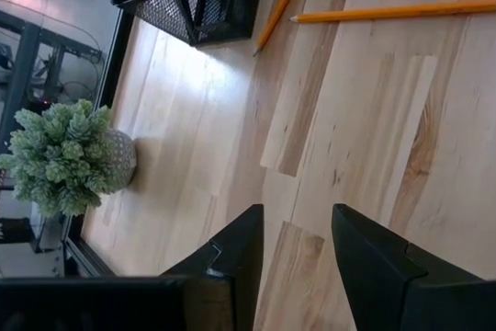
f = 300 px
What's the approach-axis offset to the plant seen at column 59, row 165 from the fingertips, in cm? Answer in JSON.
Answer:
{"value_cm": 22}
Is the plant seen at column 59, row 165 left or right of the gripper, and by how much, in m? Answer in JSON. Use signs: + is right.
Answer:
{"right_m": -0.26}
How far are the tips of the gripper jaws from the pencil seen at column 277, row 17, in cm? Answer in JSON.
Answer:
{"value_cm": 25}
